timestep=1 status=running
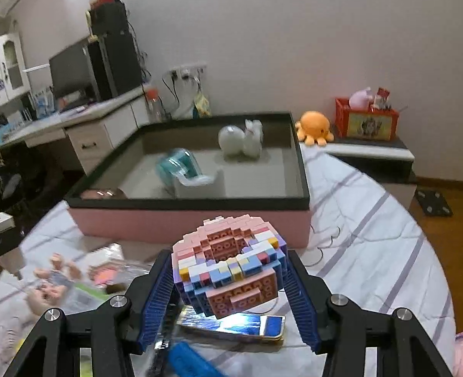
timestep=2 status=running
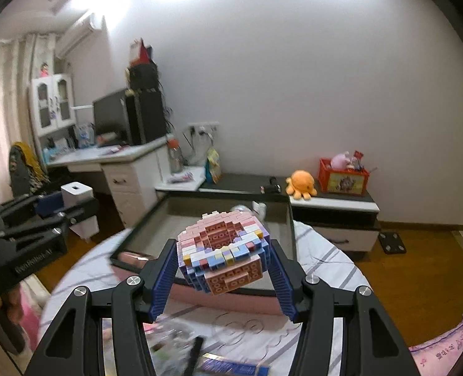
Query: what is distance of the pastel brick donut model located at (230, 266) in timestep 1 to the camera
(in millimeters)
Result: 92 millimeters from the camera.
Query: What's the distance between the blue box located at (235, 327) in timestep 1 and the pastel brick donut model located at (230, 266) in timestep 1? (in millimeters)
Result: Roughly 86 millimeters.
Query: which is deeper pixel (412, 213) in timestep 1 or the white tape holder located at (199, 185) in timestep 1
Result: Farther: pixel (412, 213) in timestep 1
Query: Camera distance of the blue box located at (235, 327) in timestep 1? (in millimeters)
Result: It's roughly 147 millimeters from the lens.
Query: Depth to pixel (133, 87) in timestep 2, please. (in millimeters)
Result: Pixel (133, 87) in timestep 2 sits about 1037 millimeters away.
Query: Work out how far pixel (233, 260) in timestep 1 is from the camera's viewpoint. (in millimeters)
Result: Roughly 95 millimeters.
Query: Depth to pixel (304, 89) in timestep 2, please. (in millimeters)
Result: Estimated at 1073 millimeters.
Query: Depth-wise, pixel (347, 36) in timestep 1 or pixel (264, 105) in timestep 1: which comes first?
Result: Pixel (347, 36) in timestep 1, it seems.
